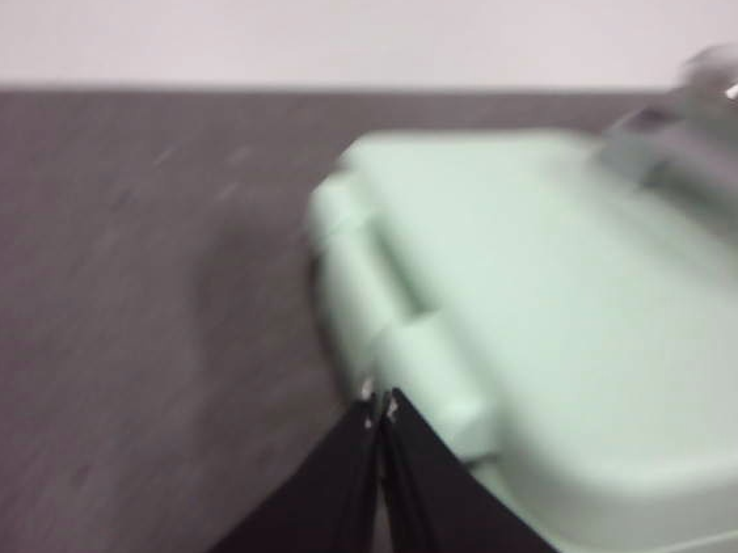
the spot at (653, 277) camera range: 24cm
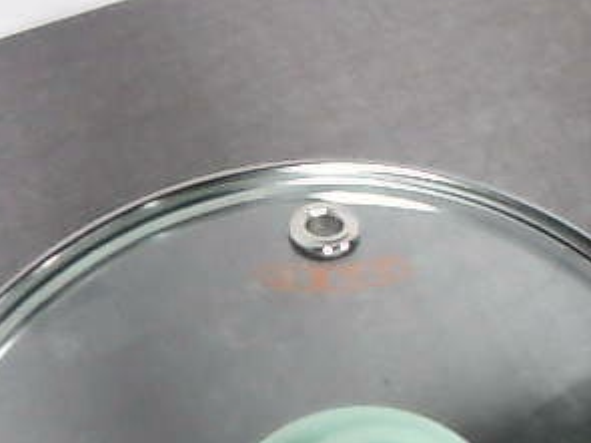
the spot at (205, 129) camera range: 53cm
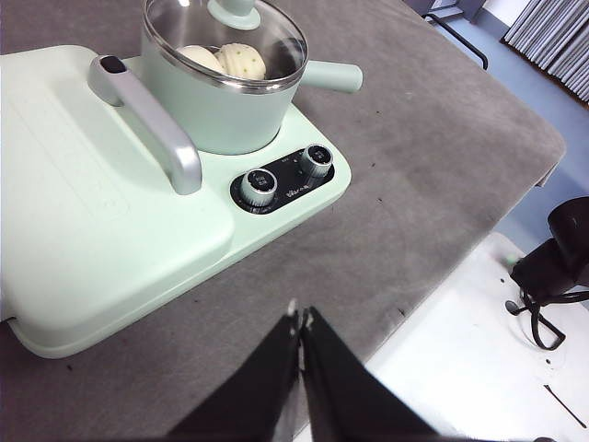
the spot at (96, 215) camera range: 30cm
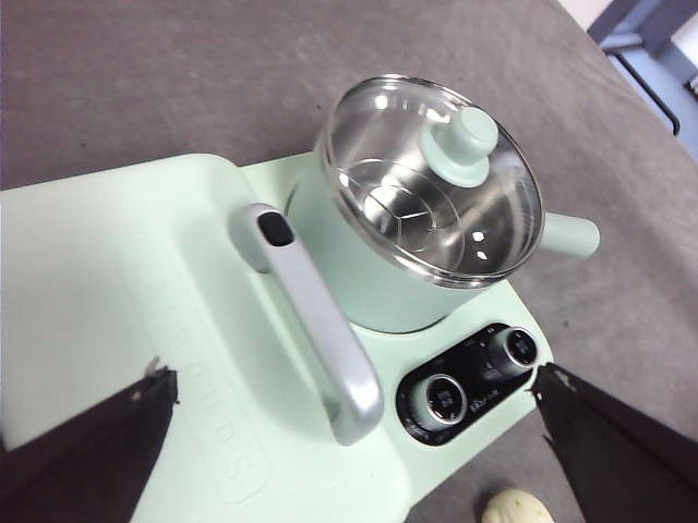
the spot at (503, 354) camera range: 36cm
